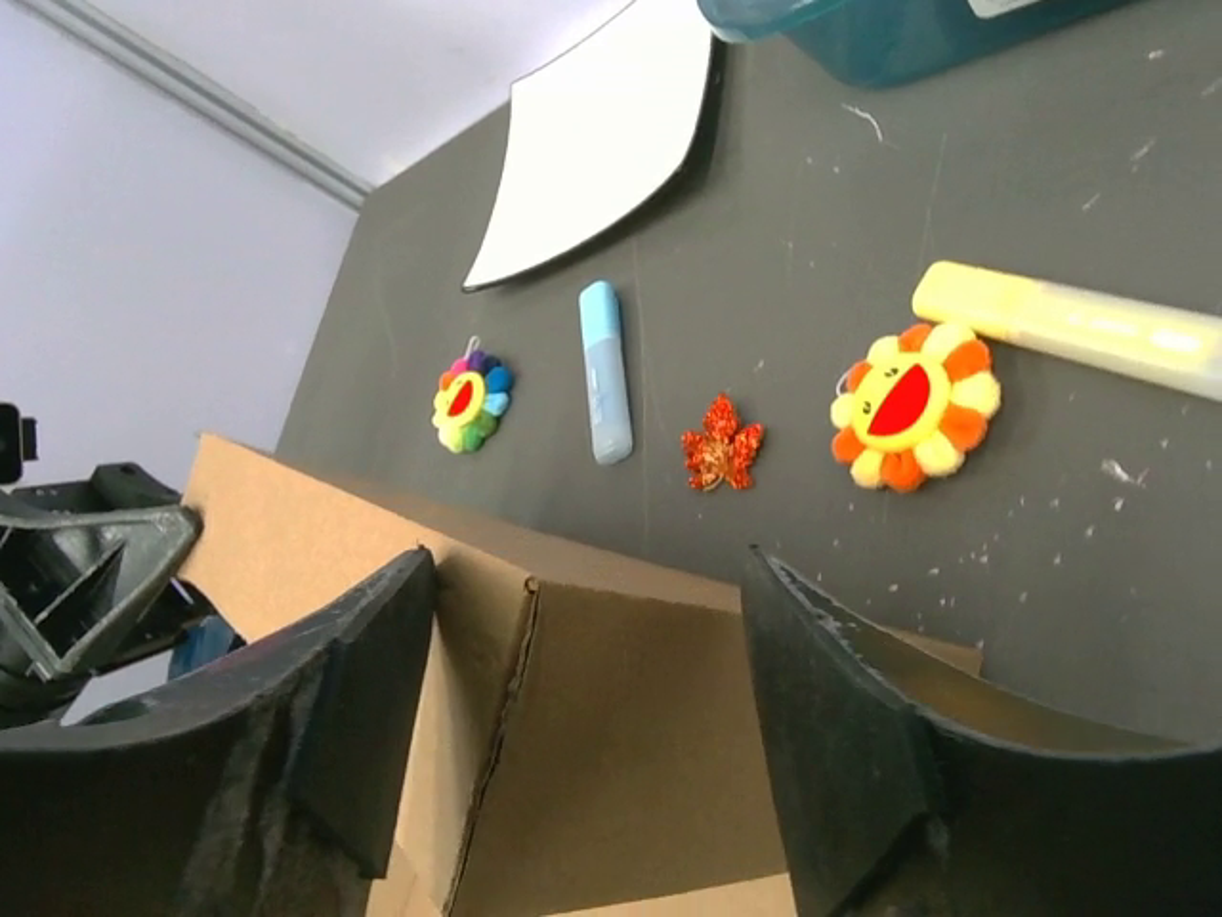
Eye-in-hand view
### If motion from the sunflower toy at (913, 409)'s position to the red star-shaped trinket's position continued one more equal step, would it end up to the right or left of the red star-shaped trinket?
left

### Is the sunflower toy's pixel column index in the image higher than the red star-shaped trinket's?
yes

